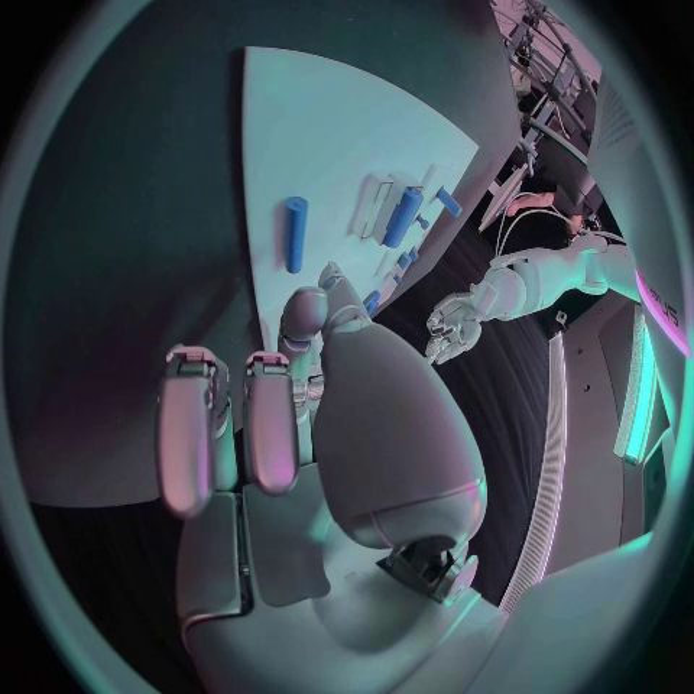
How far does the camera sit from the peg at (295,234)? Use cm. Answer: 11.9 cm or so.
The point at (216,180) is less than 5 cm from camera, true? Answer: no
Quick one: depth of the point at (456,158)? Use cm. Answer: That's 20.8 cm.
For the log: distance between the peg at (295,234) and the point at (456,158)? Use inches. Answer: ~10.8 in
